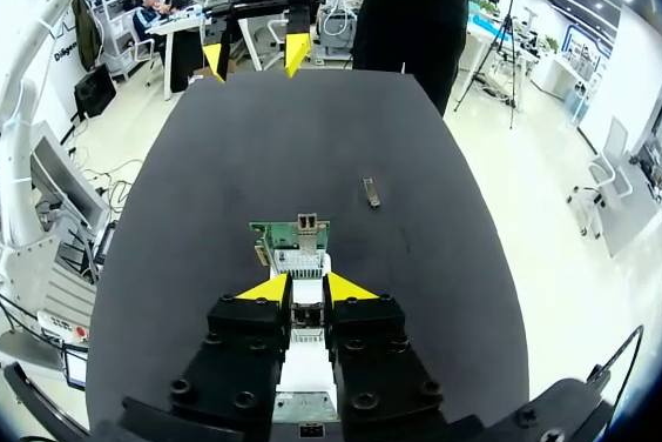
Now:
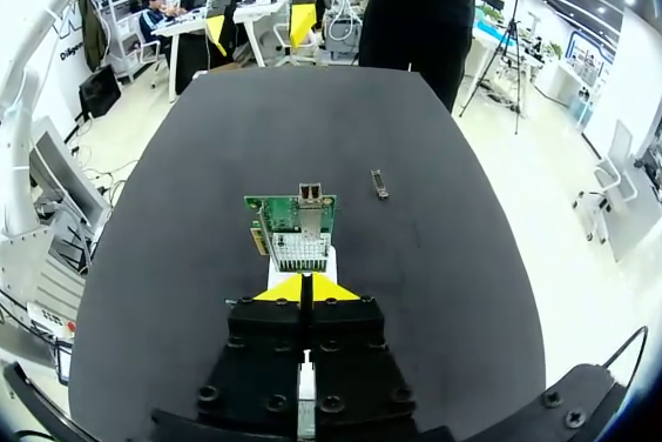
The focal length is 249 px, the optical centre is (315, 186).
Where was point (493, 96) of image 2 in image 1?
[488, 91]
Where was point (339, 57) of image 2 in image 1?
[334, 52]
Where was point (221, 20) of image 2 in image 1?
[218, 48]
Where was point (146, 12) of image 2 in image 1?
[139, 10]
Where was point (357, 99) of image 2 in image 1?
[351, 104]
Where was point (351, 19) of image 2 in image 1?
[346, 14]
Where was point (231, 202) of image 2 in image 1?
[229, 209]
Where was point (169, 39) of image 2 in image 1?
[163, 37]
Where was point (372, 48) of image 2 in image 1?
[367, 47]
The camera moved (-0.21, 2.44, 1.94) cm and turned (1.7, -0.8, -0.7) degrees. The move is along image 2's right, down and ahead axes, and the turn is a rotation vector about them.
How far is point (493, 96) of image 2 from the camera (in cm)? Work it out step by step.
In image 1: (488, 91)
Lens distortion: too large to triangulate
Depth by eye ≈ 225.7 cm
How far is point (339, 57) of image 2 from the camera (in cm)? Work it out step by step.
In image 1: (334, 52)
Lens distortion: too large to triangulate
Depth by eye ≈ 233.9 cm
